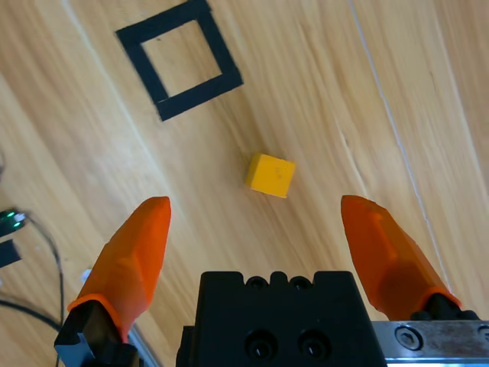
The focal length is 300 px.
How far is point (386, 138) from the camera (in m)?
0.38
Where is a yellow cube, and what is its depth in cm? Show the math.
Position in the image: (270, 173)
Endpoints: (264, 193), (275, 158)
Span in pixels = √((275 − 264)² + (193 − 158)²) = 37 px
True span ≈ 3.9 cm
Distance = focal length × true span ÷ span in pixels = 300 × 3.9 ÷ 37 = 31.6 cm
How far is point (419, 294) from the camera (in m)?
0.09
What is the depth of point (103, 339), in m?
0.08
